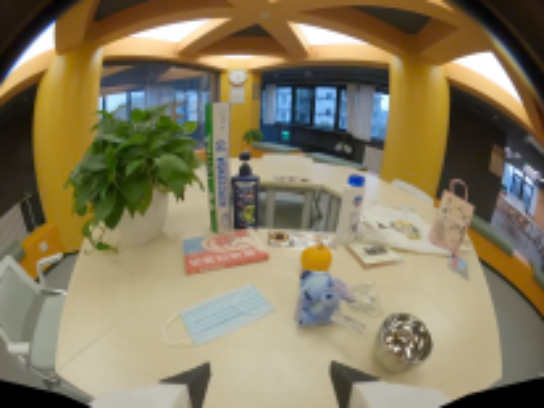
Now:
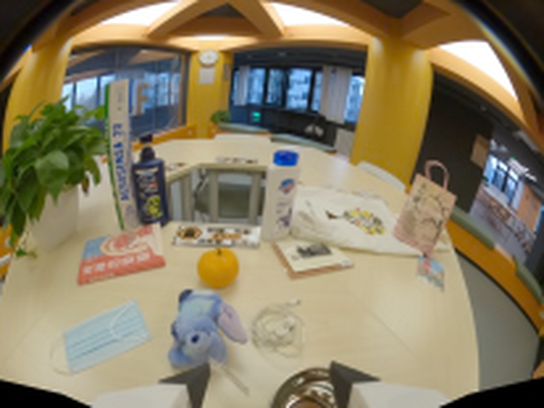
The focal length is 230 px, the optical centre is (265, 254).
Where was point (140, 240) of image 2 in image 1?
[240, 240]
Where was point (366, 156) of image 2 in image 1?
[397, 173]
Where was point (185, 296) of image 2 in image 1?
[306, 274]
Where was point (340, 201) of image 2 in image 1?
[386, 214]
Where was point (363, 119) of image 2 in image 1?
[391, 137]
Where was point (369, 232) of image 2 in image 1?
[410, 238]
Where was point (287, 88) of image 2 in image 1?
[314, 106]
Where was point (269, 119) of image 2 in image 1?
[298, 138]
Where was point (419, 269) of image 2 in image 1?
[449, 265]
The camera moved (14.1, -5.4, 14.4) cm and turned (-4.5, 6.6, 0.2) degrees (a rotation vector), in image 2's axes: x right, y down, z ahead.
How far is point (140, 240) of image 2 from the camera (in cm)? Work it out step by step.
Match in image 1: (240, 240)
Lens distortion: too large to triangulate
Depth by eye ≈ 46.1 cm
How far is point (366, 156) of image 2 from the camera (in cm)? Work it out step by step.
Match in image 1: (397, 173)
Lens distortion: too large to triangulate
Depth by eye ≈ 230.8 cm
